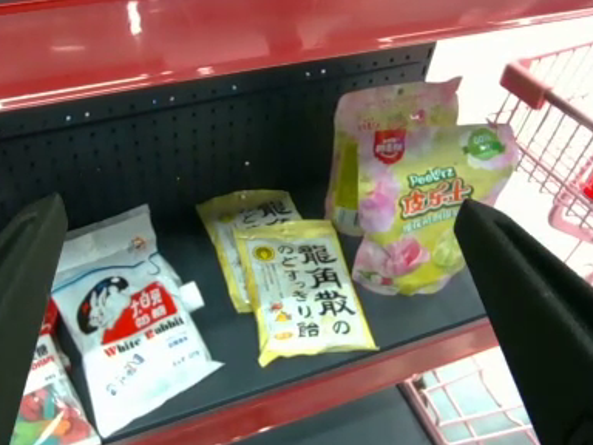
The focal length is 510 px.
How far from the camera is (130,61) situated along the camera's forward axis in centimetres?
21.1

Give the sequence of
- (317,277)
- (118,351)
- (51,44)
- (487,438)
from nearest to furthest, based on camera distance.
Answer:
(51,44) → (118,351) → (317,277) → (487,438)

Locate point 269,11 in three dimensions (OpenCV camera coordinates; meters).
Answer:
(-0.013, -0.094, 0.229)

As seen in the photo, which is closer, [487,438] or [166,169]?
[166,169]

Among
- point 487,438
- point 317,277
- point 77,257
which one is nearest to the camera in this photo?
point 77,257

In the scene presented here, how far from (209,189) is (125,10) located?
486mm

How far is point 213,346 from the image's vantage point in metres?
0.546

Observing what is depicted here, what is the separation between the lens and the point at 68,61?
200mm

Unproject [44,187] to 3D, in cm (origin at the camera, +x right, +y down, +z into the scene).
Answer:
(-30.0, -4.2, 56.9)

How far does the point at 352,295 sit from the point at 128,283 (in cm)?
25.7

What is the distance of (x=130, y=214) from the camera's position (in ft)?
1.970

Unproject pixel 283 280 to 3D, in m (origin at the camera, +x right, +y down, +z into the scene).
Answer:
(-0.017, 0.068, 0.593)

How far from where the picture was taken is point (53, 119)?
0.533m

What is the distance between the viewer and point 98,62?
0.672 feet

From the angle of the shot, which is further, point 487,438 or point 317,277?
point 487,438

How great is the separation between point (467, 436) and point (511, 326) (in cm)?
91.6

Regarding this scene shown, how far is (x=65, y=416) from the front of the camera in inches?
17.89

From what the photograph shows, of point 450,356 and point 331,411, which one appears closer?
point 450,356

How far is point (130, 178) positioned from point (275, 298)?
0.781 feet

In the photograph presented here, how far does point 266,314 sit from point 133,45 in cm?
39.3

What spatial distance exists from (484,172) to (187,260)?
0.353 meters

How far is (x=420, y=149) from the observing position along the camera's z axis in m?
0.555

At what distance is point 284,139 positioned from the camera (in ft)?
2.277
